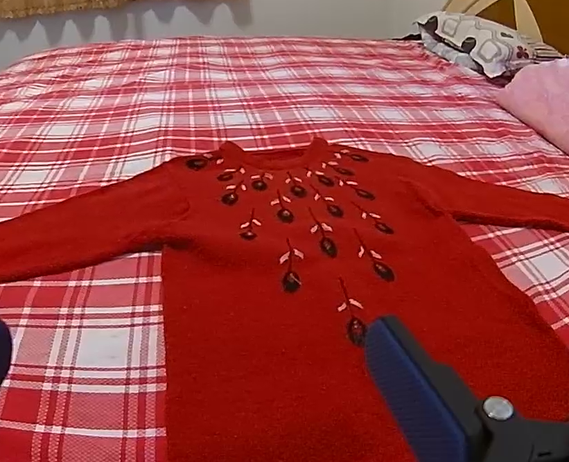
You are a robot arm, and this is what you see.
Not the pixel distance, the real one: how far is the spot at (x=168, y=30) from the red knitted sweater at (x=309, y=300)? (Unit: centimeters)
Roughly 219.3 centimeters.
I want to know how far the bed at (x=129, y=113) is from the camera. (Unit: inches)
Roughly 29.8 inches.
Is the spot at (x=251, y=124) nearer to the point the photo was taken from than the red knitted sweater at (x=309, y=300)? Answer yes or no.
No.
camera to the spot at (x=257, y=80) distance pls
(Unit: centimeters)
Roughly 99.3 centimeters.
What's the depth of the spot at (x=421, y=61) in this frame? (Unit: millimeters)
Roughly 1299 millimeters.
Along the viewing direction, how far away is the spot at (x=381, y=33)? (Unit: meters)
Roughly 2.376 meters.
